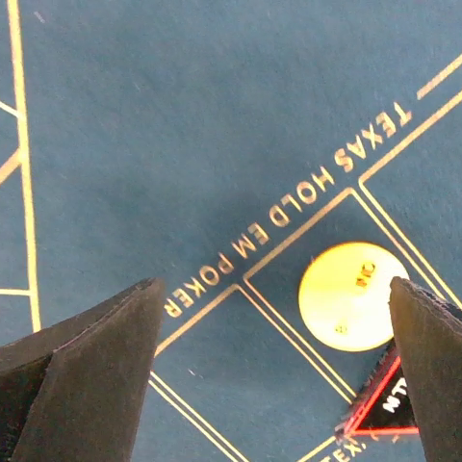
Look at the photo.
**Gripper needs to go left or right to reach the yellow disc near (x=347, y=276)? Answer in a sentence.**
From the hand's current position, the yellow disc near (x=347, y=276) is to the right.

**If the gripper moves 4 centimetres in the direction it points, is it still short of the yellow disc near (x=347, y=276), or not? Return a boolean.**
False

